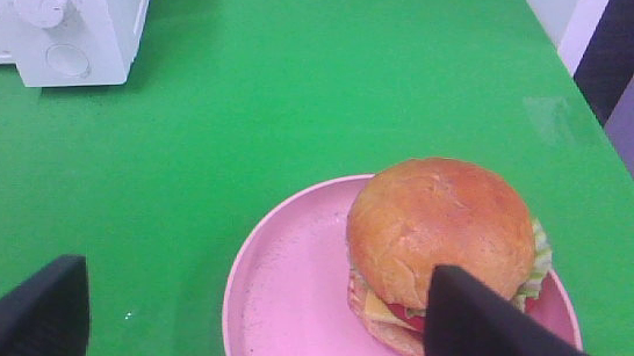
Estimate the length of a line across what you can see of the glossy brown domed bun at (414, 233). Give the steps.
Physical size ~ 9.8 cm
Opposite edges: (347, 242), (530, 220)
Size in the image = sqrt((530 - 347)**2 + (242 - 220)**2) = 184 px
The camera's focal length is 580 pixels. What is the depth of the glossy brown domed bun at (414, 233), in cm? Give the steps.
Distance from the camera = focal length * physical size / size in the image = 580 * 9.8 / 184 = 30.9 cm
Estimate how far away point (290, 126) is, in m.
0.487
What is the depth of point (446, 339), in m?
0.111
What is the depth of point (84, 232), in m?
0.425
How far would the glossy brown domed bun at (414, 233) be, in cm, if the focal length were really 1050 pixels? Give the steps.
Distance from the camera = focal length * physical size / size in the image = 1050 * 9.8 / 184 = 55.9 cm
